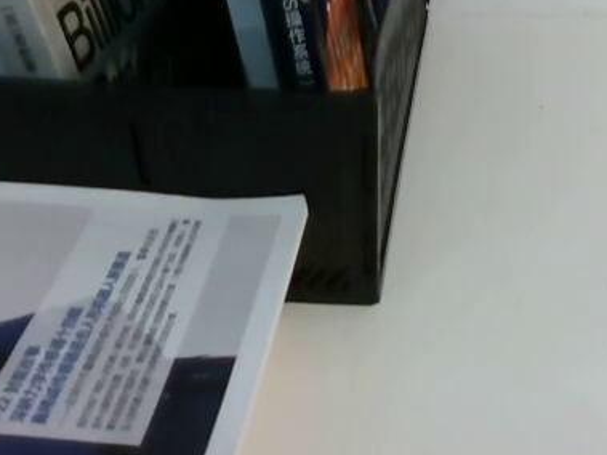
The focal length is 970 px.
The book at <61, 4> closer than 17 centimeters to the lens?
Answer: No.
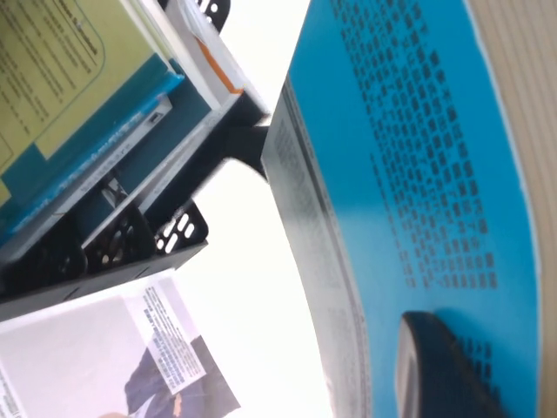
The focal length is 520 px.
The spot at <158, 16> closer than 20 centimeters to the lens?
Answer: No.
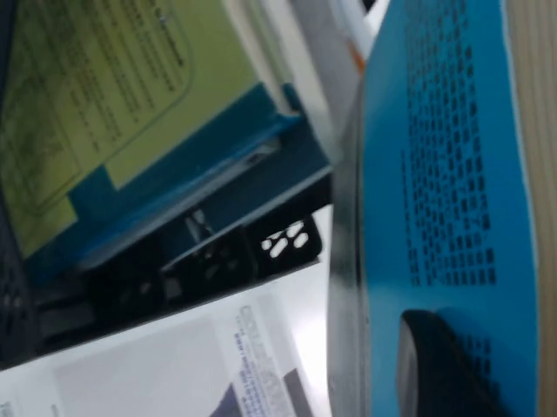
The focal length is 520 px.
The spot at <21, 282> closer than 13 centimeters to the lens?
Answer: No.
